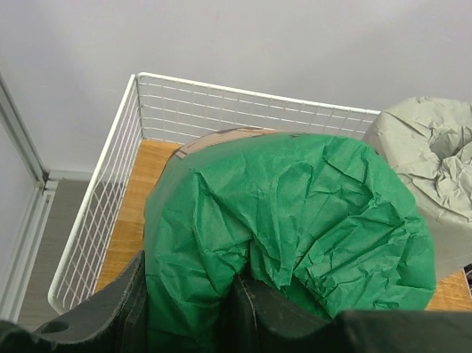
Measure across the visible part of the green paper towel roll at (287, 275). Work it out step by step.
Actual size ≈ 9.7 cm
Opposite edges: (146, 281), (435, 269)
Size in the image = √((435 - 146)² + (281 - 269)²) = 289 px
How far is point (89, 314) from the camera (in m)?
0.080
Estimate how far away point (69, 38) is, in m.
0.562
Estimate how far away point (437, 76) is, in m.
0.599
